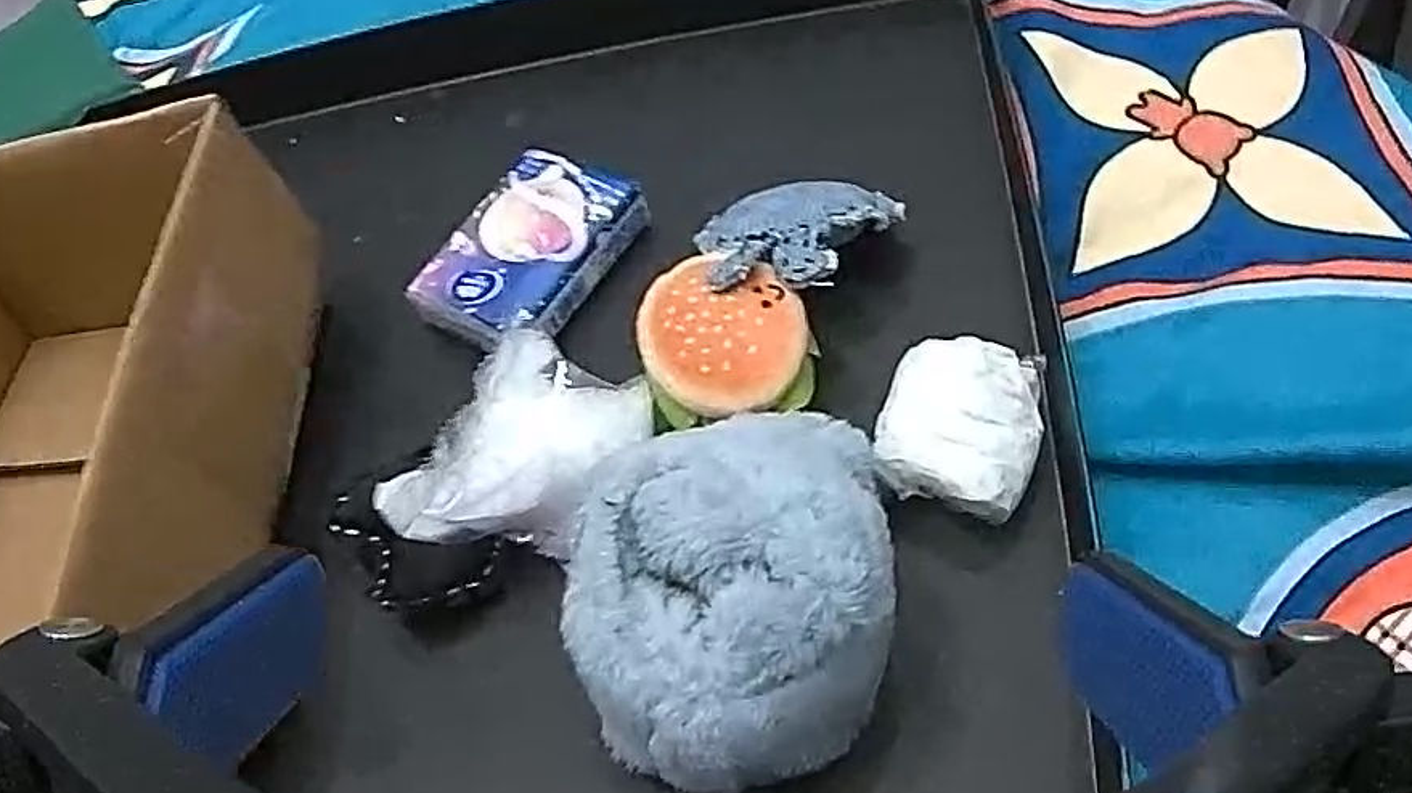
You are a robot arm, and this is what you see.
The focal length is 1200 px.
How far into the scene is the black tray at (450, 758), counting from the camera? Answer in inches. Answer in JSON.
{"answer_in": 12}
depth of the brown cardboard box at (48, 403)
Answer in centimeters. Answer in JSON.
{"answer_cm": 41}
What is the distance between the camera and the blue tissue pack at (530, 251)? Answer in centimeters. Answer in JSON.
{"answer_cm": 39}
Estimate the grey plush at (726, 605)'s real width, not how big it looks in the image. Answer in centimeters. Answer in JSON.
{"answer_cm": 8}
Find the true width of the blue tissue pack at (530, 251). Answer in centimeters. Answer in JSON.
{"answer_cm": 7}
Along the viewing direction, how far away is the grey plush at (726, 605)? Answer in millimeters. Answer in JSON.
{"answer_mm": 251}
